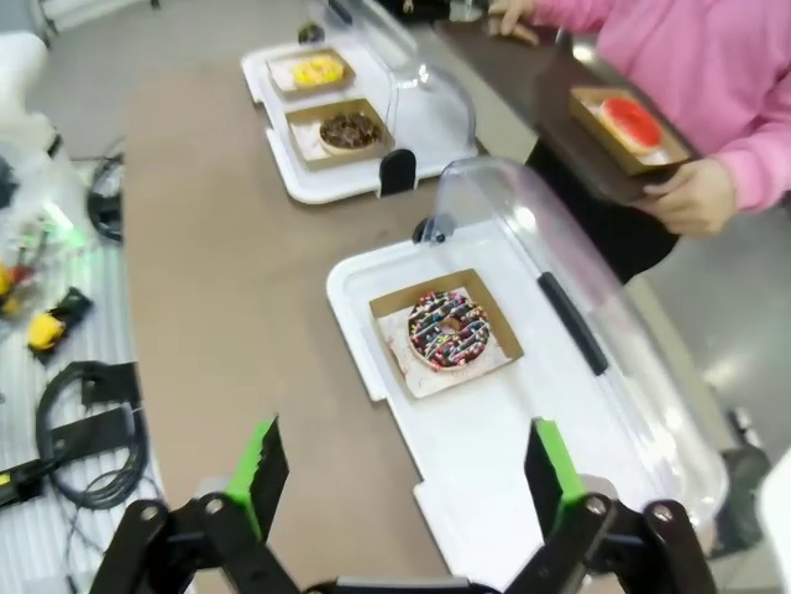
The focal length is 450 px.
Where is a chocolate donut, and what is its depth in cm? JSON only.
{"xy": [449, 324], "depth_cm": 50.8}
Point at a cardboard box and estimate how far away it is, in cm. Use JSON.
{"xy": [671, 154], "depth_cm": 47.5}
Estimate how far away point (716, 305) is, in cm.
178.6
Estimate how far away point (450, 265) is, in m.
0.575
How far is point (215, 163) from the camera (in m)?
0.651
